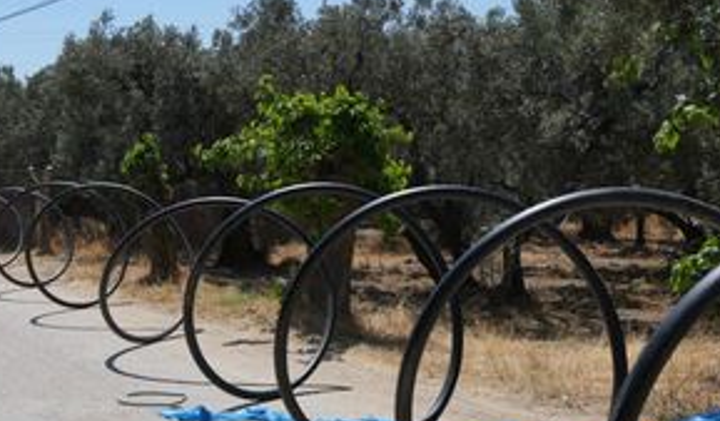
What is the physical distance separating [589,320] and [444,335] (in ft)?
21.4

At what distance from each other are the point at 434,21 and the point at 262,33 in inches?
182

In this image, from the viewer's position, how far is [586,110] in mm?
18162

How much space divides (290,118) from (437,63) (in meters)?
7.80

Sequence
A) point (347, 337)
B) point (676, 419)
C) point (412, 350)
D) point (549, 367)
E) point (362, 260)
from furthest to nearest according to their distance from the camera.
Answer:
point (362, 260) > point (347, 337) > point (549, 367) > point (676, 419) > point (412, 350)

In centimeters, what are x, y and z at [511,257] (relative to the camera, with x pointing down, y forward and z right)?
(72, 1983, 227)

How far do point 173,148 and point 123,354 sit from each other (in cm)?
1315

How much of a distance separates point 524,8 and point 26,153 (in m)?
16.1

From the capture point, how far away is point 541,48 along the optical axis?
745 inches

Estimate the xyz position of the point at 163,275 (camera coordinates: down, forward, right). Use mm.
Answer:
(913, 18391, -2781)

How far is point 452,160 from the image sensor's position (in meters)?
19.7

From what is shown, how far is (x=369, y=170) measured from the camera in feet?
43.9

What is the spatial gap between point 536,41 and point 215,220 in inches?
218

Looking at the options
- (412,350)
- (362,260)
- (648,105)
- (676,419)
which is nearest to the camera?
(412,350)

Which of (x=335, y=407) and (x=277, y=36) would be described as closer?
(x=335, y=407)

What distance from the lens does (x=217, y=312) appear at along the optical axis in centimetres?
1495

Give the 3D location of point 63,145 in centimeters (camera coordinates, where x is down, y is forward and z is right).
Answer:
(-130, 2616, -595)

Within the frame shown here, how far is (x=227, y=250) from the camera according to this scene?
2414cm

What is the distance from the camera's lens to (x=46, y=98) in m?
29.0

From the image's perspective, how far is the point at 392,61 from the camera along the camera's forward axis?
21.7 metres

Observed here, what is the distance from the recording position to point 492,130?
19.1 m

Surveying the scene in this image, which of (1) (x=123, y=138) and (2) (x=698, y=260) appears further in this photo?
(1) (x=123, y=138)

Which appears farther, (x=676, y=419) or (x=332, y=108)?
(x=332, y=108)
